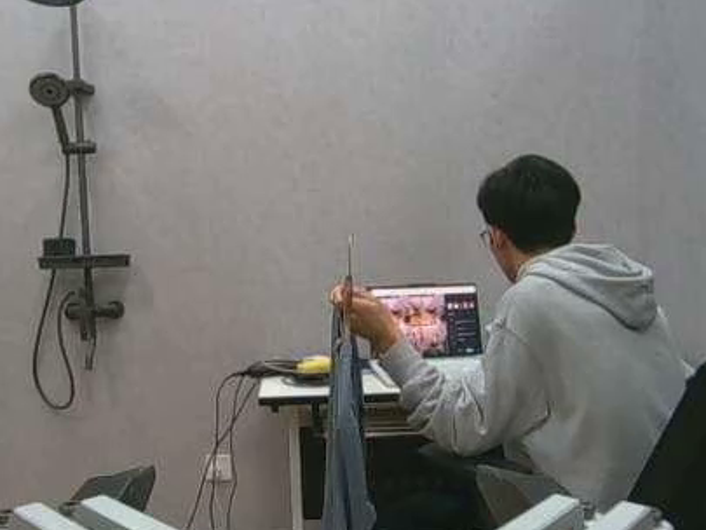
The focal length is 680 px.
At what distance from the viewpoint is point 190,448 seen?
224.4 centimetres

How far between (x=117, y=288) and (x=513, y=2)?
157.2 centimetres

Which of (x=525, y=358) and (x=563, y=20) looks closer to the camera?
(x=525, y=358)

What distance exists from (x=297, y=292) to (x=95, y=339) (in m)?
0.683

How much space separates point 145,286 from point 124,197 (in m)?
0.299

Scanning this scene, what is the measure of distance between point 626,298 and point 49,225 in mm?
1760

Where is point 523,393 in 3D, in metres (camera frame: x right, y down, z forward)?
(0.306, 0.233, 1.256)

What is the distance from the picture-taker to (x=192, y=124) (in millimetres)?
2229

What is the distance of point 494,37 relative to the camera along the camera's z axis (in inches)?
90.54

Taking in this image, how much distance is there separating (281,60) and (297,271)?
67.9cm

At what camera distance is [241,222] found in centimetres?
224.6

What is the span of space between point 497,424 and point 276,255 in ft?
3.852

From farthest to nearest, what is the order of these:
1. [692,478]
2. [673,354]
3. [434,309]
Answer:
1. [434,309]
2. [673,354]
3. [692,478]

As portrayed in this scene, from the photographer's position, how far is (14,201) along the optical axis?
2185mm

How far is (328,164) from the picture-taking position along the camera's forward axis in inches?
89.15

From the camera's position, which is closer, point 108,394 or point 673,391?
point 673,391

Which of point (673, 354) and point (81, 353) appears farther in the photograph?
point (81, 353)

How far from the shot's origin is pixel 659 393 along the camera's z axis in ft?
4.159

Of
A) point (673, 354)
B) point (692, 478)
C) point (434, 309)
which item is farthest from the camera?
point (434, 309)

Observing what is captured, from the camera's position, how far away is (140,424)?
87.74 inches

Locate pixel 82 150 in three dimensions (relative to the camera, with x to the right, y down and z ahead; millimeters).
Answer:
(-856, -363, 2135)

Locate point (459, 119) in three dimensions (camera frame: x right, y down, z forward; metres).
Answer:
(0.337, -0.464, 2.295)

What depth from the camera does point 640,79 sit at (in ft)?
7.649
